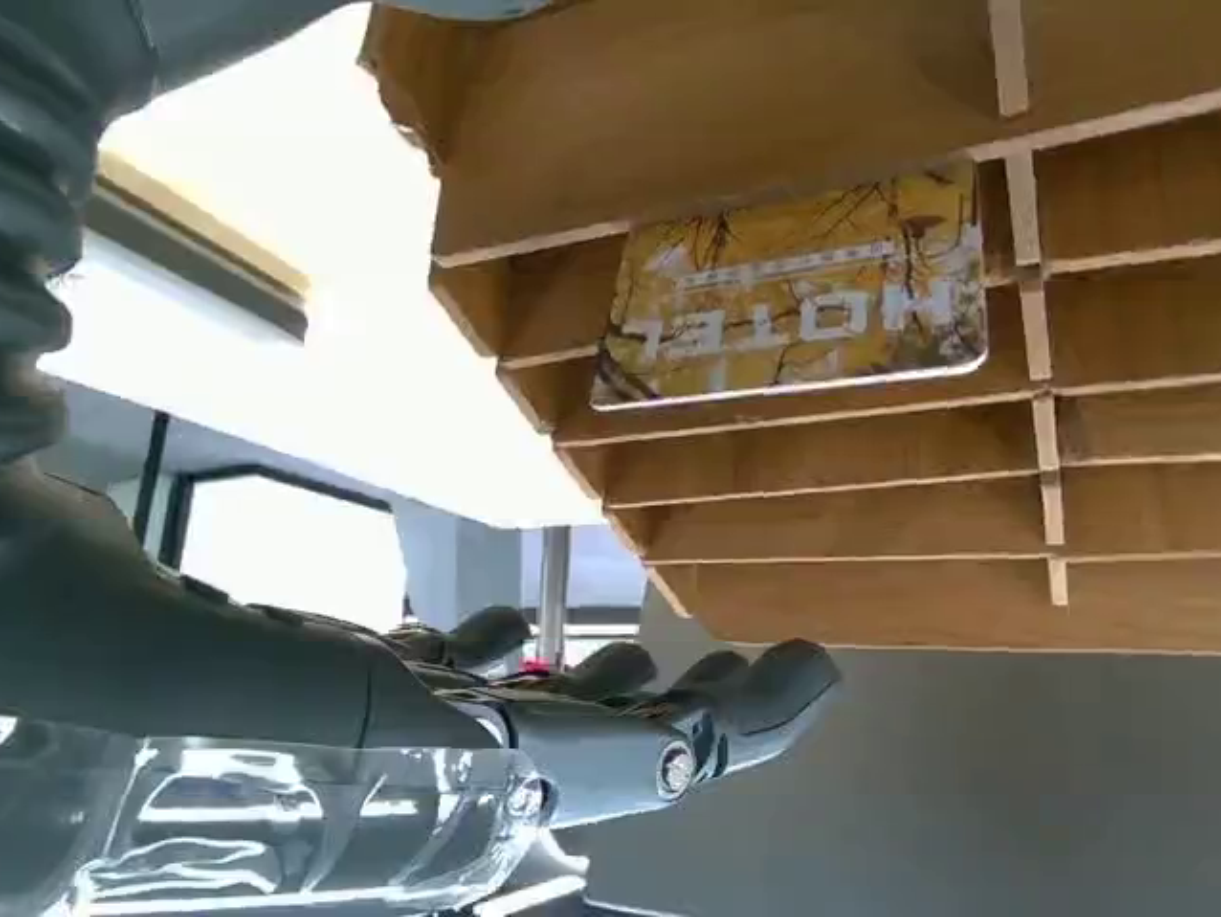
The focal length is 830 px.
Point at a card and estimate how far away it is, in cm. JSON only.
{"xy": [802, 286], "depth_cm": 11.3}
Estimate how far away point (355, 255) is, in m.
0.304
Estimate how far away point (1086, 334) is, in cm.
14.1
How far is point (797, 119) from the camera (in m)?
0.122
